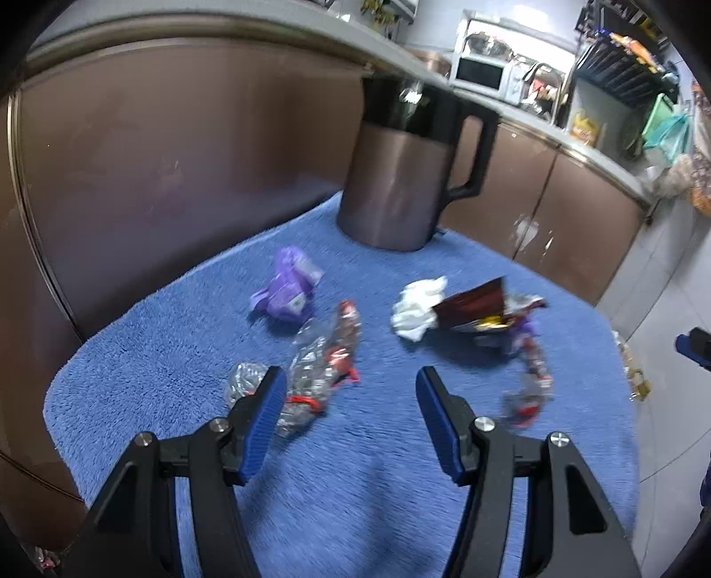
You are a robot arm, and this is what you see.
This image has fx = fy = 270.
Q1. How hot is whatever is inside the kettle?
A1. The photo can't show how hot the contents of the kettle are.

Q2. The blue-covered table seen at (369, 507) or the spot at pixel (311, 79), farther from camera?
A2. the spot at pixel (311, 79)

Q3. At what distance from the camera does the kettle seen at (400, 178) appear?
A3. 12 inches

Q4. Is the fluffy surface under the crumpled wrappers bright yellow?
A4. No, the fluffy surface is blue.

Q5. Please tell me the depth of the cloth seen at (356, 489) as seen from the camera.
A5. 6 inches

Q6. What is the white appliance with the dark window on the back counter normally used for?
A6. It looks like a microwave, which is normally used for heating food.

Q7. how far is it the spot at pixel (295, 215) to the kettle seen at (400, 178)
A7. 8 inches

